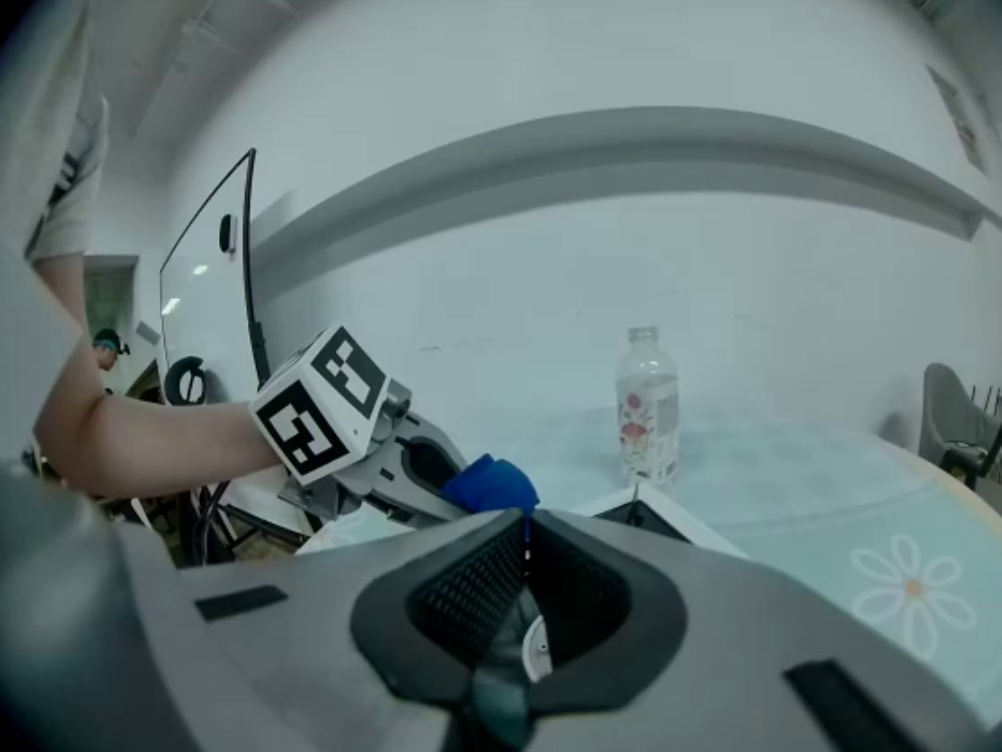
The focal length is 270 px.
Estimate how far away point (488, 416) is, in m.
0.80
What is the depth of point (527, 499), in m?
0.22
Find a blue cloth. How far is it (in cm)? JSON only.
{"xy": [490, 483], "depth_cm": 21.1}
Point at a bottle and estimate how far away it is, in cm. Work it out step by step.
Pixel: (646, 378)
Endpoints: (617, 405), (677, 405)
Apparent size = 677 - 617 = 60 px
Physical size: about 7.8 cm
Distance = focal length * physical size / apparent size = 270 * 7.8 / 60 = 35.1 cm
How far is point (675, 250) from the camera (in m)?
0.64
